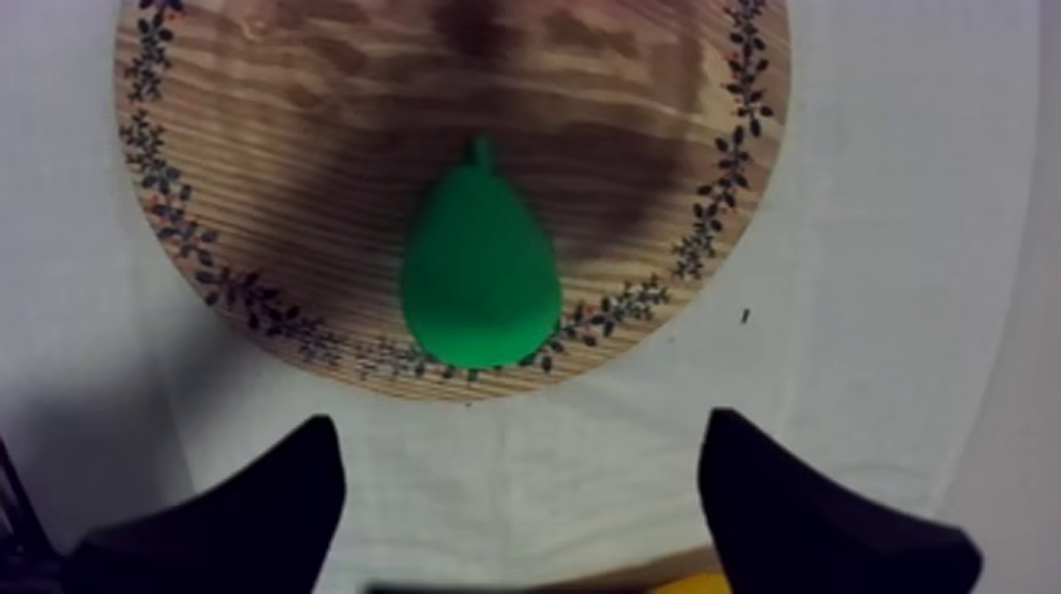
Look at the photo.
[request] Can you see a pear?
[reply] yes
